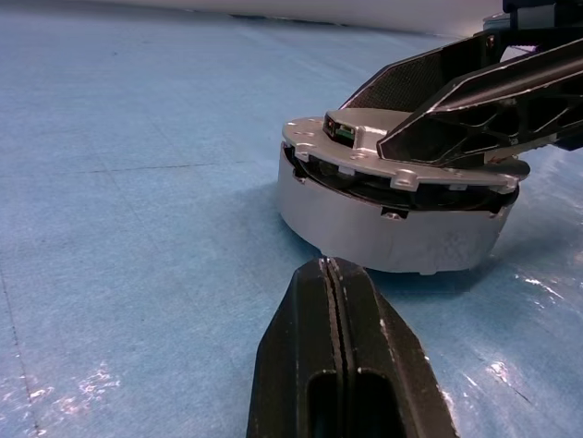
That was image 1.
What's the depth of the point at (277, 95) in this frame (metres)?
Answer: approx. 0.309 meters
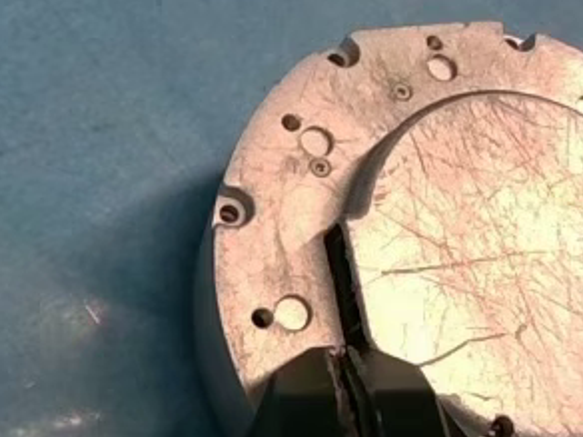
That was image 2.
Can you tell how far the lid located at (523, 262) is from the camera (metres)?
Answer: approx. 0.116 meters
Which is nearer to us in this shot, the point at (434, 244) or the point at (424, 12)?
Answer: the point at (434, 244)
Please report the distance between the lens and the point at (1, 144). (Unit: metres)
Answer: approx. 0.133 meters
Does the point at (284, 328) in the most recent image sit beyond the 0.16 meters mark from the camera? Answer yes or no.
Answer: no
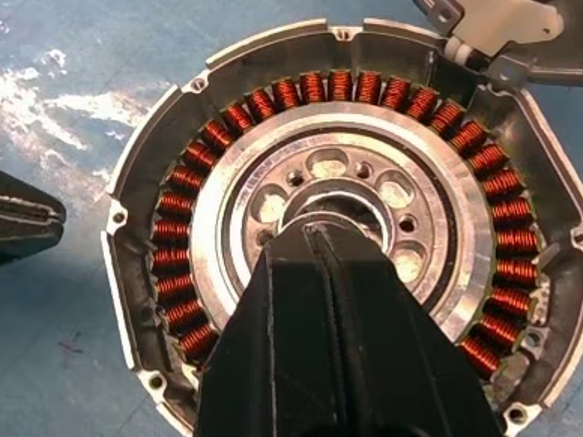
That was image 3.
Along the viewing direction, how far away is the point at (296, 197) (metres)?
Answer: approx. 0.125 meters
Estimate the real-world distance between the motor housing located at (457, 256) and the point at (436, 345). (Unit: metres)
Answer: approx. 0.051 meters
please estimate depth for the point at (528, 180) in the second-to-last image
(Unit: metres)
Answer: approx. 0.121 meters
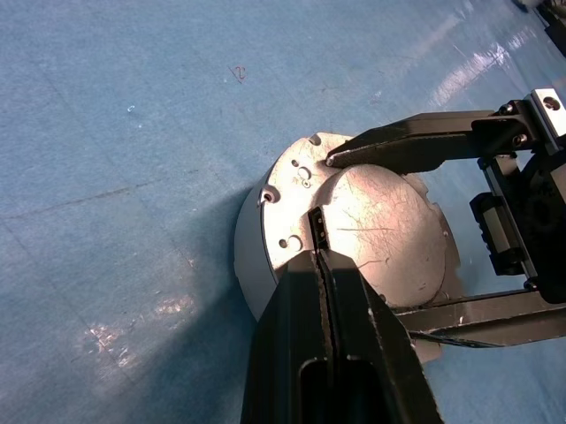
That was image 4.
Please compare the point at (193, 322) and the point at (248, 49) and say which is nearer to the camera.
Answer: the point at (193, 322)
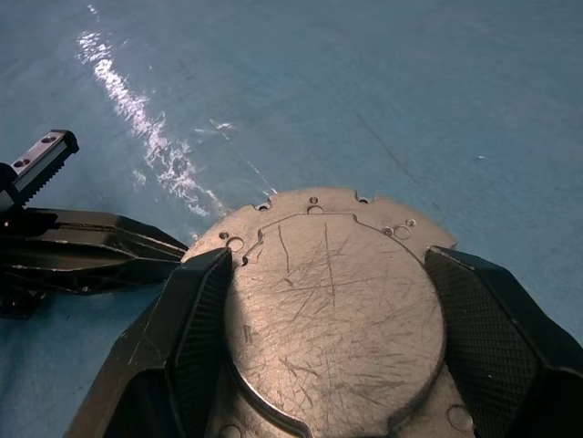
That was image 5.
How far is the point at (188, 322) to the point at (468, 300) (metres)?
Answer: approx. 0.060 meters
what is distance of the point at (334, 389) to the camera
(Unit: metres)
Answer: approx. 0.074 meters
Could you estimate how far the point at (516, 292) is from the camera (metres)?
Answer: approx. 0.071 meters
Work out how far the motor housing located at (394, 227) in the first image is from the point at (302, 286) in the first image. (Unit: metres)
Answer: approx. 0.051 meters
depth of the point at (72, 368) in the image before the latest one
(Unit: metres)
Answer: approx. 0.096 meters
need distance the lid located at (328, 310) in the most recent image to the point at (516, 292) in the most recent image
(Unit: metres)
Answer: approx. 0.040 meters
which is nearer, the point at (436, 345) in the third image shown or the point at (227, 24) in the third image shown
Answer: the point at (436, 345) in the third image shown
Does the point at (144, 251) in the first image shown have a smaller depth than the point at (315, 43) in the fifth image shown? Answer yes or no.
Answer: yes
